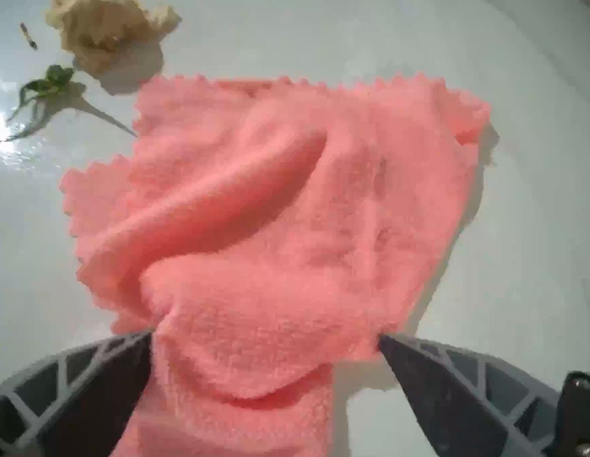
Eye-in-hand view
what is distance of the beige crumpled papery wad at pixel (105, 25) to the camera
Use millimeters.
152 millimeters

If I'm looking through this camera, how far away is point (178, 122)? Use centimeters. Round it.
15 centimeters

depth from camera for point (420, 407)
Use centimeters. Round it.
8 centimeters

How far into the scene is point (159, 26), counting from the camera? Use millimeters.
184 millimeters

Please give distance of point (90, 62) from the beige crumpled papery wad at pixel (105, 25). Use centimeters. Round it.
2 centimeters

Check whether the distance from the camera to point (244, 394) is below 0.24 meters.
yes

